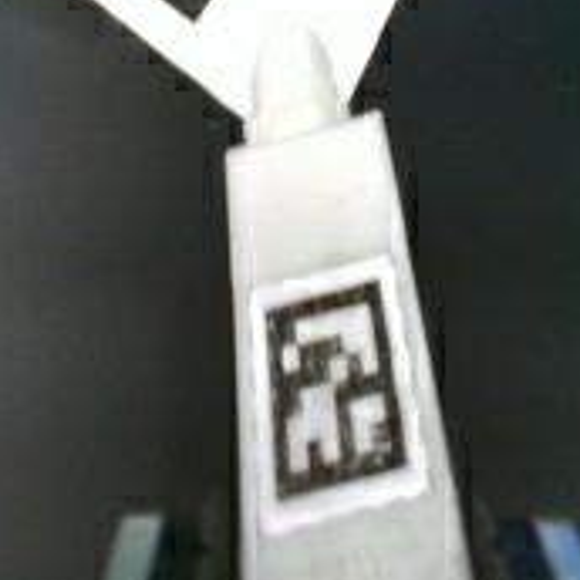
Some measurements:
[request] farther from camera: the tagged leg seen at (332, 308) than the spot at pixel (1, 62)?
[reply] Nope
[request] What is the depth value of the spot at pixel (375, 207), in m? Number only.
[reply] 0.095
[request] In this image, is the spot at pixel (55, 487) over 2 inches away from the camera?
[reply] Yep
